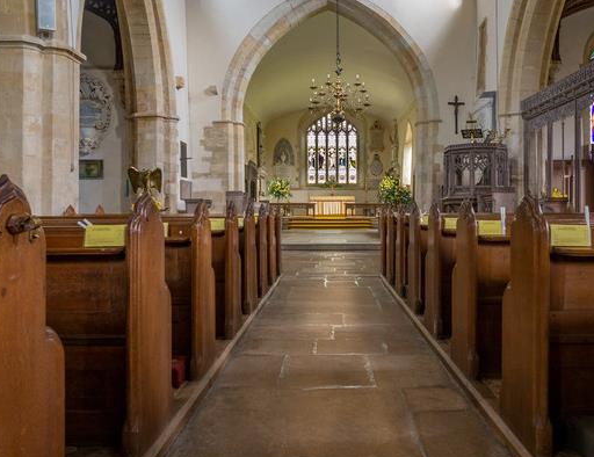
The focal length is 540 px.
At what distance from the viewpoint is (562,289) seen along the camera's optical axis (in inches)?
76.4

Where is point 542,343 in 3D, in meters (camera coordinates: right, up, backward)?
(0.85, -0.40, -1.84)

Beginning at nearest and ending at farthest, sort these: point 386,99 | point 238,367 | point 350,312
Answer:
1. point 238,367
2. point 350,312
3. point 386,99

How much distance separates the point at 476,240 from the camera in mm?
2637

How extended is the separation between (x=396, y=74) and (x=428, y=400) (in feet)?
49.6

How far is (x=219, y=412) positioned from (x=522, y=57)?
964 cm

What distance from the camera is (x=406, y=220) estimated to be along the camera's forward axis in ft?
17.3

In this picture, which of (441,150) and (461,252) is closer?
(461,252)

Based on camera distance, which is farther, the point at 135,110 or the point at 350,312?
the point at 135,110

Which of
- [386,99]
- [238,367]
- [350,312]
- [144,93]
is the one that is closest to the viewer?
[238,367]

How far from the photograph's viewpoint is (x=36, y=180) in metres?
5.95

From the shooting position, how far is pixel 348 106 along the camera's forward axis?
714 inches

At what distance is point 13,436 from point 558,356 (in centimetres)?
175

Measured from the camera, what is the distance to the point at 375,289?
5.91m

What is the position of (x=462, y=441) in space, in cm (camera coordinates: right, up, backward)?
(64, -82, -206)

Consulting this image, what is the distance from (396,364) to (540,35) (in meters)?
8.74

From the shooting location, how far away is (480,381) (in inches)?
105

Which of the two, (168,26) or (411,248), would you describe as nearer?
(411,248)

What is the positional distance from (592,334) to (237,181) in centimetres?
1093

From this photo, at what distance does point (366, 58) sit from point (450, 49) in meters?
4.18

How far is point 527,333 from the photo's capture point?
6.30 ft

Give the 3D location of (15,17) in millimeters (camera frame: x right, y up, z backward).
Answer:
(-2935, 2200, -5840)

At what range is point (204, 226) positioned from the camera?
2.90m
